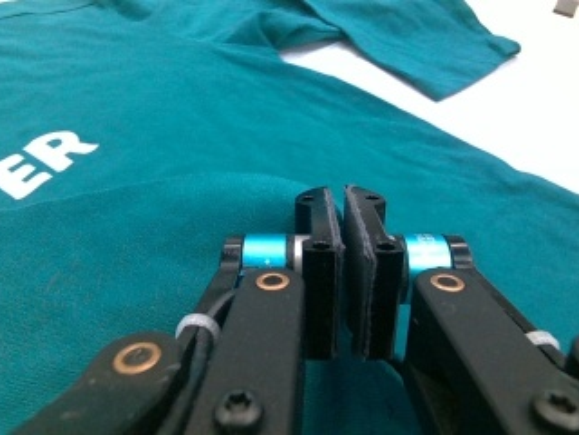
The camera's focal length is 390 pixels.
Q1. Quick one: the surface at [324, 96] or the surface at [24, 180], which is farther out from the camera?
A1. surface at [324, 96]

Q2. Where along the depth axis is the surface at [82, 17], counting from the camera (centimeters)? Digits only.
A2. 25

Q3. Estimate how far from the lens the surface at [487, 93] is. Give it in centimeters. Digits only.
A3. 24

